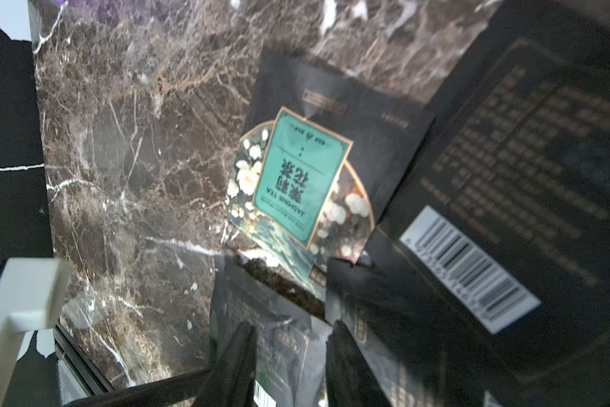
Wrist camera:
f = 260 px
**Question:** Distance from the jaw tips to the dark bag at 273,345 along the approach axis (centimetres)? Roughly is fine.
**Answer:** 2cm.

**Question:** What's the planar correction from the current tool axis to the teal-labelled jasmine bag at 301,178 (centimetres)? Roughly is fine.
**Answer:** Right 1cm and up 4cm.

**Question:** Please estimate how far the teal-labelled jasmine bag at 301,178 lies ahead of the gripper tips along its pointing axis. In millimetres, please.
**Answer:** 40mm.

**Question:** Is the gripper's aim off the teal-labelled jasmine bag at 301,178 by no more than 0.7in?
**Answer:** Nope.

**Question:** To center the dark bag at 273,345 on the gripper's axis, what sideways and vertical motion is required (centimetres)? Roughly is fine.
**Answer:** Left 1cm and down 4cm.

